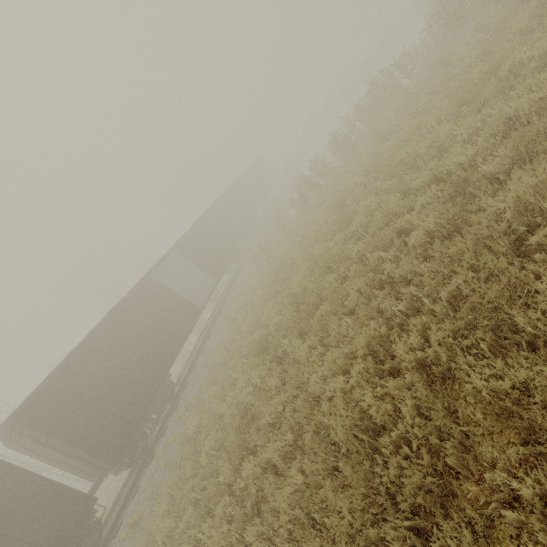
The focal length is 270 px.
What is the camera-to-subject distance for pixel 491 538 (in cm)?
247

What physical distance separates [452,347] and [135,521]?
10396mm

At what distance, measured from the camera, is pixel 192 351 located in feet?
53.9

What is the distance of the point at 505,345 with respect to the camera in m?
3.30

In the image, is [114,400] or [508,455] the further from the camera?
[114,400]

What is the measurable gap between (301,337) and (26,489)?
9120 millimetres

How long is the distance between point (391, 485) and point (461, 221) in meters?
4.18

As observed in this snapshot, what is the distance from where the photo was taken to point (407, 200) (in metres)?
6.82

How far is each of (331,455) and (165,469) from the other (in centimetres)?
789

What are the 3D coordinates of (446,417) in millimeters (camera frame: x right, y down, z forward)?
(1992, 1658, 3148)

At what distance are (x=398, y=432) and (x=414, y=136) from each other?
316 inches

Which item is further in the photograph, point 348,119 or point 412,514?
point 348,119

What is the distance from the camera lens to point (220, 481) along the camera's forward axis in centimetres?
629

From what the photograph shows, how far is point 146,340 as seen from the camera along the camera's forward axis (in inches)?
501

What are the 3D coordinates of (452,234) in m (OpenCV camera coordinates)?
(3.28, -0.71, 5.01)

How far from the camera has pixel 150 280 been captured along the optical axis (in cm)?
1484

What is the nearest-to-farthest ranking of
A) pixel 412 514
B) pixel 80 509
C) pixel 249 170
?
pixel 412 514
pixel 80 509
pixel 249 170

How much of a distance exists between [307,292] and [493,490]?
5786 mm

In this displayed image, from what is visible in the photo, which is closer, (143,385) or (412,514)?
(412,514)

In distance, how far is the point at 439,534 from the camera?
2566 millimetres

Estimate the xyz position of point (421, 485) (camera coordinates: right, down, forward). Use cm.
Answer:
(154, 220, 284)

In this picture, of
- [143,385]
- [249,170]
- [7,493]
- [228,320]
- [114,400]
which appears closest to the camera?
[7,493]
